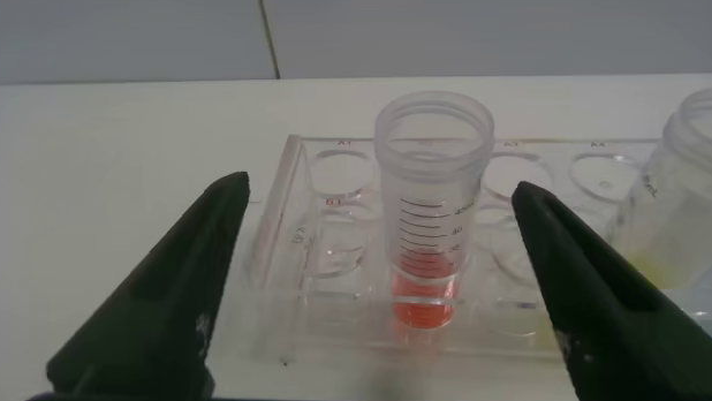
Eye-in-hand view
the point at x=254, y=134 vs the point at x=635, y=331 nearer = The point at x=635, y=331
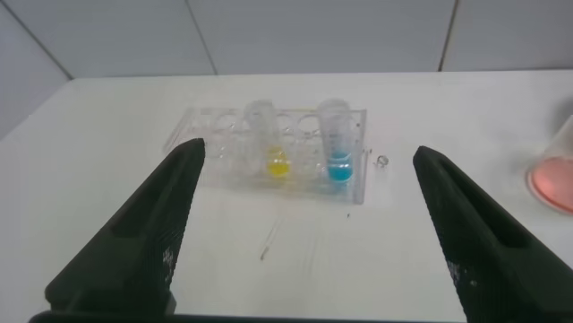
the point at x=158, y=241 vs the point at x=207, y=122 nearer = The point at x=158, y=241
